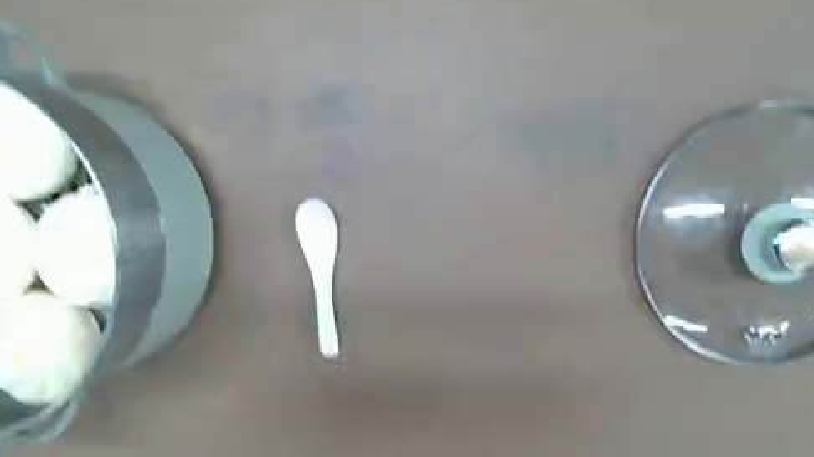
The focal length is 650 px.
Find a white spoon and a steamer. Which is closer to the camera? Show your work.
White spoon: at (319, 272), depth ~ 59.5 cm
Steamer: at (156, 245), depth ~ 44.7 cm
Compare the depths: 44.7 < 59.5
Answer: steamer
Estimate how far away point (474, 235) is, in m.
0.59
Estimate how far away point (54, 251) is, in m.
0.42
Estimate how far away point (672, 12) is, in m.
0.56
